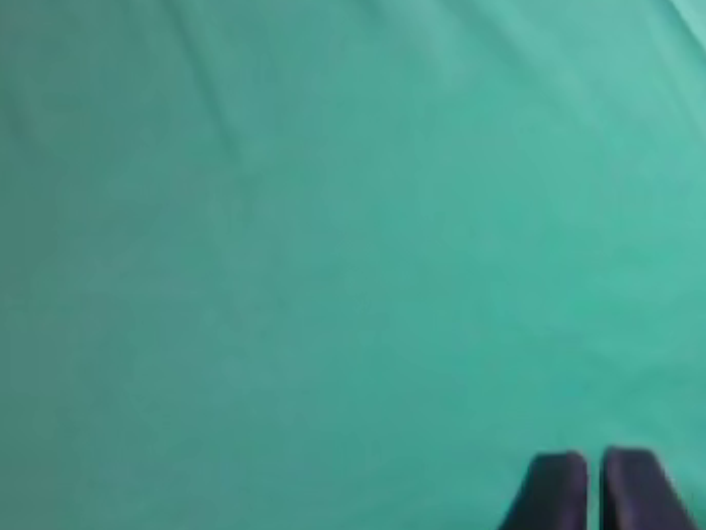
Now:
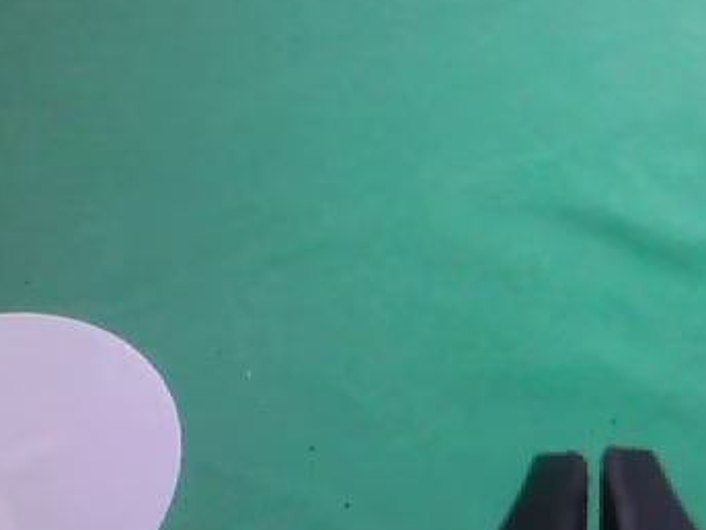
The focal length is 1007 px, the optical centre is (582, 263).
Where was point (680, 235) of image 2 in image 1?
out of view
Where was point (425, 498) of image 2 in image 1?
out of view
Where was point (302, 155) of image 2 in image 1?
[347, 410]
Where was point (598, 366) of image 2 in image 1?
out of view
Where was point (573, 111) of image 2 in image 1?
[614, 353]
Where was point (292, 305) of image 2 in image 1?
out of view
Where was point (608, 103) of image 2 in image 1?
[648, 342]
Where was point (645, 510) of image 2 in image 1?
on the gripper
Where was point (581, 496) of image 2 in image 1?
on the gripper
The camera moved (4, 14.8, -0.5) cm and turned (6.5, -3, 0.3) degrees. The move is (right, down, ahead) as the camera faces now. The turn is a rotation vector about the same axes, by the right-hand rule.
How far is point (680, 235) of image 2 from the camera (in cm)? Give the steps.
In image 1: out of view, so can't triangulate
Depth ≈ 38.5 cm
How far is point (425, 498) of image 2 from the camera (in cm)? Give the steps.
In image 1: out of view, so can't triangulate
Depth ≈ 32.5 cm
